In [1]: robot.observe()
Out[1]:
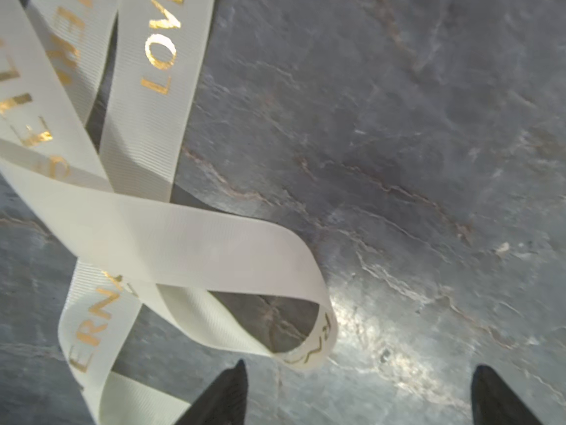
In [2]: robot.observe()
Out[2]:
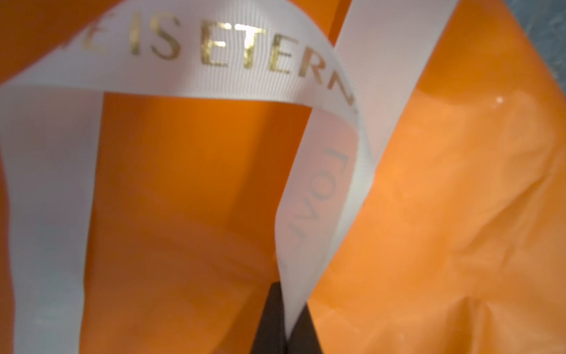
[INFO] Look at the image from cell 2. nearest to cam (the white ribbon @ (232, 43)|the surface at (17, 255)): the white ribbon @ (232, 43)
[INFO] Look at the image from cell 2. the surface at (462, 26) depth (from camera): 0.063 m
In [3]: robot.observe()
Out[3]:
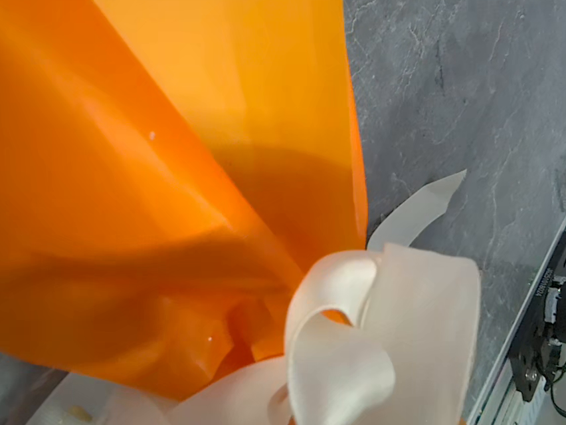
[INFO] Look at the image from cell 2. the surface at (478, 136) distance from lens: 0.073 m
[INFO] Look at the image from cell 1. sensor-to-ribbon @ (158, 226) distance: 0.126 m
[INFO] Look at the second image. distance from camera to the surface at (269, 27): 0.062 m
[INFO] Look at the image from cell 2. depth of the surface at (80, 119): 0.069 m
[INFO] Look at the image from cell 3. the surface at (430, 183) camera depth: 0.297 m
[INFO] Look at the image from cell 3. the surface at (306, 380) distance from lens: 0.089 m
